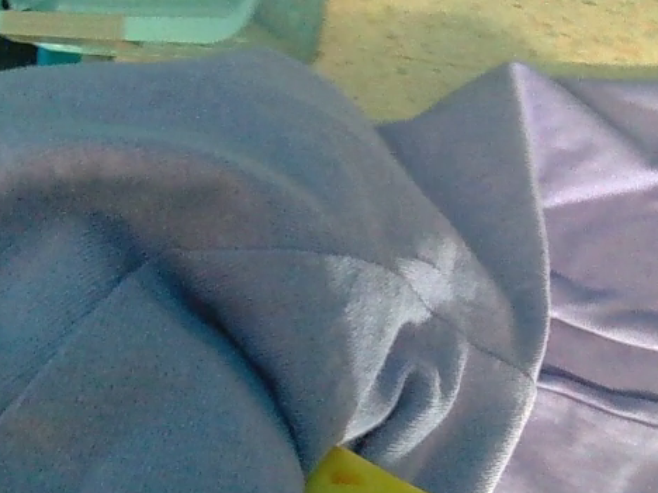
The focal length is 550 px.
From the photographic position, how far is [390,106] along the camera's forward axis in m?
0.283

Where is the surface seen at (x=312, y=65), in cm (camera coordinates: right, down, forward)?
(-0.9, -9.6, 29.7)

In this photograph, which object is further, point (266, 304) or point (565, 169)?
point (565, 169)

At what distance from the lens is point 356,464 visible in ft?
0.272

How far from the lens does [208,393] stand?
2.52 inches

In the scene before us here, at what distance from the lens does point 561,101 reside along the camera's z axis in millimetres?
244

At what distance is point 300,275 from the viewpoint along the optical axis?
7.5 cm

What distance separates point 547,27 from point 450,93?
52mm

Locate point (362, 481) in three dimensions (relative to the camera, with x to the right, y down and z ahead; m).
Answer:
(0.005, 0.033, 0.076)

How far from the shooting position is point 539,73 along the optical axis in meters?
0.244

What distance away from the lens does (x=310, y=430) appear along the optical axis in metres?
0.074

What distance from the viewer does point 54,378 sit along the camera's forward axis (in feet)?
0.190

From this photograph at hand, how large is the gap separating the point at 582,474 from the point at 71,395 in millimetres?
252

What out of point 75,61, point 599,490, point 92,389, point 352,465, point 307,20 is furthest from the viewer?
point 75,61

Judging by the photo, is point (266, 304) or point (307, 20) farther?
point (307, 20)

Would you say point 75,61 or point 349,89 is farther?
point 75,61

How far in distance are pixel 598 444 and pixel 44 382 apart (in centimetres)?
25.2

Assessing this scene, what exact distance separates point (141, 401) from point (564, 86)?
249 mm

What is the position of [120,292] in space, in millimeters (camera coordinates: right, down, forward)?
(-26, 6, 66)

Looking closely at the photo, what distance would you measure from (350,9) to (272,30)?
68mm

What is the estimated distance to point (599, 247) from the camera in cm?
24.9

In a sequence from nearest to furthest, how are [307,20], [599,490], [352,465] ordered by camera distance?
1. [352,465]
2. [599,490]
3. [307,20]

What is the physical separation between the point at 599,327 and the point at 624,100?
9.9 cm
